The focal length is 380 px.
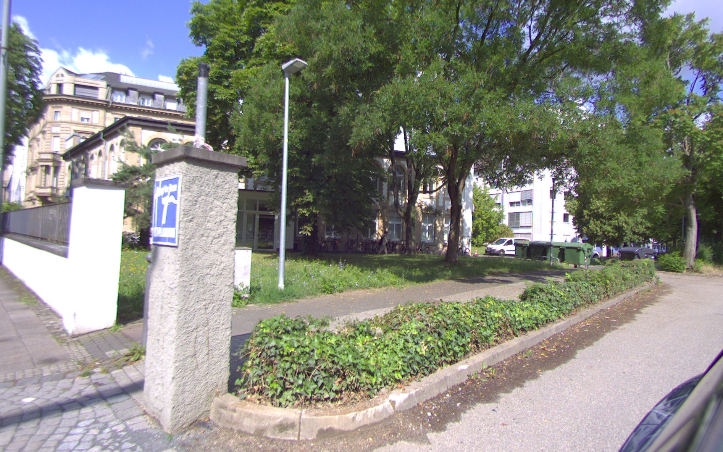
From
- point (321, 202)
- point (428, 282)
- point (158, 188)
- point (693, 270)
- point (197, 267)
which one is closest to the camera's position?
point (197, 267)

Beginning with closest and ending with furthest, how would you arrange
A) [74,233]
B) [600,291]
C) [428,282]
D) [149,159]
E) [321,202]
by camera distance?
[74,233], [600,291], [428,282], [321,202], [149,159]

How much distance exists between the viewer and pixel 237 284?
6.89m

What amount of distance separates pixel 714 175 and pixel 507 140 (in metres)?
23.5

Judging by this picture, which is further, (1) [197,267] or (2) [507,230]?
(2) [507,230]

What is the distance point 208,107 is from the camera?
3007 mm

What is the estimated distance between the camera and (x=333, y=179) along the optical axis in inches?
538

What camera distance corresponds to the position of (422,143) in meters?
8.06

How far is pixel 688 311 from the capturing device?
8.79 m

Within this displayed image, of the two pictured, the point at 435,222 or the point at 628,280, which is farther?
the point at 435,222

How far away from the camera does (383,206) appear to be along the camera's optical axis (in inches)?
1146

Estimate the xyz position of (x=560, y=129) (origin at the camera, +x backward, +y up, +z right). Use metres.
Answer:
(-8.34, 2.02, 4.38)

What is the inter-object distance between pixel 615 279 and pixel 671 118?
50.5ft

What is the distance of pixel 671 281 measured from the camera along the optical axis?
16071mm

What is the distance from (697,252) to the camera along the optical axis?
843 inches

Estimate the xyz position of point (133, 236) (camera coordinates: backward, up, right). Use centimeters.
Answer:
(-1876, -50, -1135)

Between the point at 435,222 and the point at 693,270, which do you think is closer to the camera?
the point at 693,270

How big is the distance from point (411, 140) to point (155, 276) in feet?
20.8

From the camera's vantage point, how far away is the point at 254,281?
8.40 meters

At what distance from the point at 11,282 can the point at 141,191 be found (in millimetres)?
9062

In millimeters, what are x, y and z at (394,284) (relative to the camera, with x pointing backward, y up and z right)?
(-9923, -1478, 858)

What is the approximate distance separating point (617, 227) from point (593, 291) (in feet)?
111

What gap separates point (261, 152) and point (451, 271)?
24.9 ft
